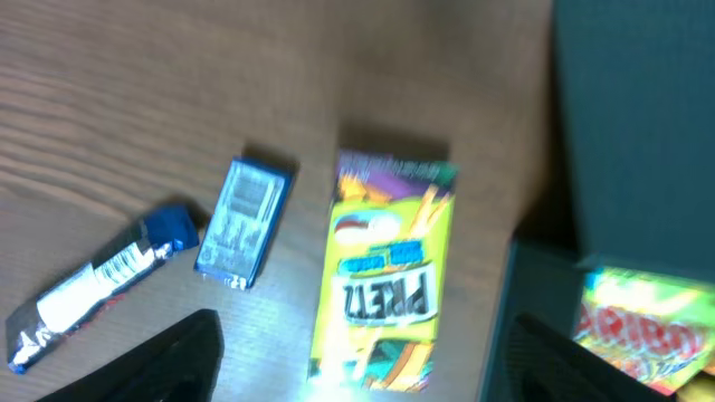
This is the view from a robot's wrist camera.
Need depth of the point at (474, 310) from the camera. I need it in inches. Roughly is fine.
The point at (474, 310) sits about 10 inches away.
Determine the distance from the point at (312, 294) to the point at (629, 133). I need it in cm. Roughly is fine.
Roughly 22 centimetres in a straight line.
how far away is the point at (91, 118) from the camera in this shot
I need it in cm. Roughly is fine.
Estimated at 24 centimetres.
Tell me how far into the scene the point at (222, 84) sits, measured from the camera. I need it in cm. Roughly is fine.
It's about 24 centimetres away.
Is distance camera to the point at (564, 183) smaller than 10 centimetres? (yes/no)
No
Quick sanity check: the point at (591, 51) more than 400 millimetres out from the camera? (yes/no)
No
